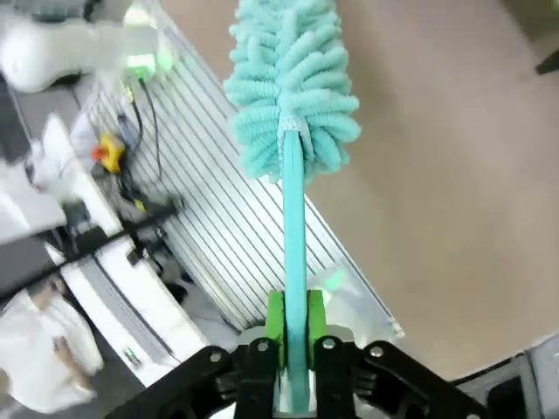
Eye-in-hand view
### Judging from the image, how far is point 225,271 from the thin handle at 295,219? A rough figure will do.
0.70 metres

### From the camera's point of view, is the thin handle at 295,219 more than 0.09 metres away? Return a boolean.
True

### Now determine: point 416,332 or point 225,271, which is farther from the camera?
Point 225,271

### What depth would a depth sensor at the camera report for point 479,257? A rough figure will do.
0.40 metres

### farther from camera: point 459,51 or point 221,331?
Point 221,331

